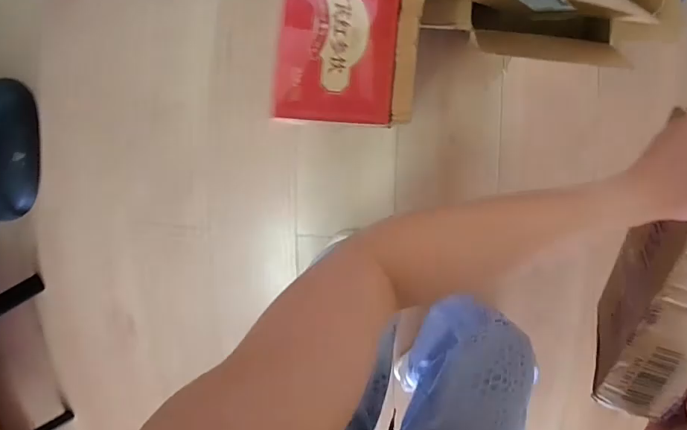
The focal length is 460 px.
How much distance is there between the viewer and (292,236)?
928mm

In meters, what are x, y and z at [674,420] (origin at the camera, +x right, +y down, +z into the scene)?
(0.307, 0.217, 0.332)

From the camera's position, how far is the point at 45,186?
1013mm

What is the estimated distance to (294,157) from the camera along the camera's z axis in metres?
0.898

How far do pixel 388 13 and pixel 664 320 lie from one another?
52.3cm

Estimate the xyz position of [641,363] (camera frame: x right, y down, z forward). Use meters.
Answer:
(0.250, 0.139, 0.325)

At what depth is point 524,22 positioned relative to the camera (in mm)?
763

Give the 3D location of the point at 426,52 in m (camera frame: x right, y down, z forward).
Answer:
(0.148, -0.303, 0.812)

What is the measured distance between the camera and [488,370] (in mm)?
472

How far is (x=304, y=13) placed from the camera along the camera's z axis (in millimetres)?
562

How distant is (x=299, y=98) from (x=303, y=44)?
72 millimetres

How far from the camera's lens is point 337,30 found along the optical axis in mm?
577

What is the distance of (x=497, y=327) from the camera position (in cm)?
51.5

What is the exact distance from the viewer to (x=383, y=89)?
62.1 centimetres

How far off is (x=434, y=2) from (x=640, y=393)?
2.033 ft
